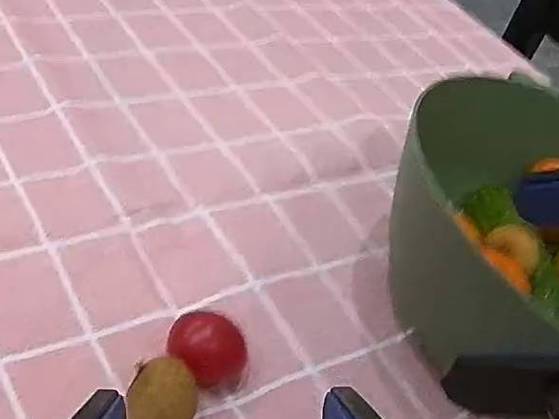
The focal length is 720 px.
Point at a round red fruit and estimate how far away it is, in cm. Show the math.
Position in the image: (206, 341)
Edge pixels: (180, 316), (239, 377)
Size in pixels = sqrt((239 - 180)^2 + (377 - 316)^2) = 85 px
Physical size: about 3.2 cm
Distance = focal length * physical size / size in pixels = 720 * 3.2 / 85 = 27.1 cm
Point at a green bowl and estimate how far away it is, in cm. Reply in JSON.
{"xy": [477, 130], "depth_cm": 36.0}
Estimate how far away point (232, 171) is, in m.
0.365
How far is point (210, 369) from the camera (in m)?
0.260
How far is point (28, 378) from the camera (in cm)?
25.2
